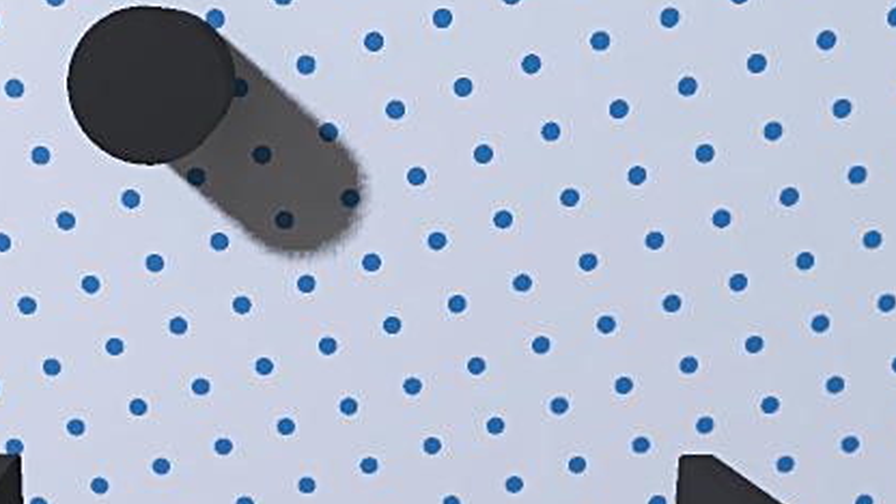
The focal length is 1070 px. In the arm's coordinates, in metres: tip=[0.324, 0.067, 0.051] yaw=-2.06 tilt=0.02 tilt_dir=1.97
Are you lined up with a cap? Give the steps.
Cap: pixel (149, 82)
Going straight down, the gripper lands at: (339, 388)
Error right in the picture ≈ -0.031 m
Error up in the picture ≈ 0.060 m
Picture right, in the arm's axes = (cos(yaw), sin(yaw)) = (cos(-2.06), sin(-2.06)) = (-0.470, -0.883)
Picture up, in the arm's axes = (-sin(yaw), cos(yaw)) = (0.883, -0.470)
Move = error right * picture right + error up * picture up = -0.031 * (-0.470, -0.883) + 0.060 * (0.883, -0.470) = (0.068, -0.001) m
New position = tip + move = (0.324, 0.067) + (0.068, -0.001) = (0.392, 0.066) m
Distance to move = sqrt(0.068^2 + (-0.001)^2) = 0.068 m
Lined up (within 0.02 m)? 0.068 >= 0.02, so no
